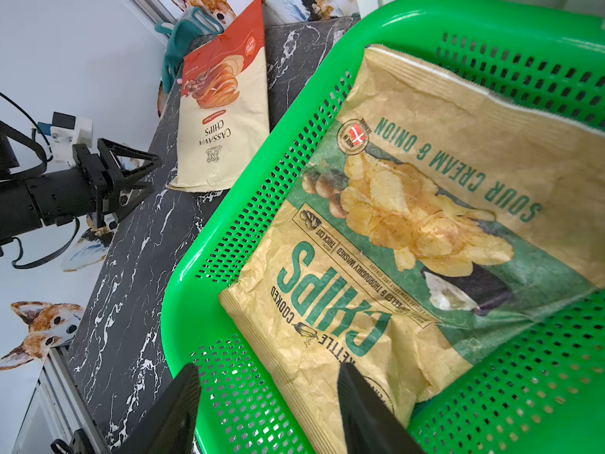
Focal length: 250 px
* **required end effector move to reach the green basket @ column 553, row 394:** 15.9 centimeters to the right, 5.3 centimeters down, 2.8 centimeters forward
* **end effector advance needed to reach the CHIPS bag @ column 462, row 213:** 11.1 centimeters
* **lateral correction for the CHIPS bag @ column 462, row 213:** right
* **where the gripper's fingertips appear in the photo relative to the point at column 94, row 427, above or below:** above
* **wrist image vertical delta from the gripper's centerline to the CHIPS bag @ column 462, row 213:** 1.5 centimeters up
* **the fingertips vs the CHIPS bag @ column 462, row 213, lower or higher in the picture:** lower
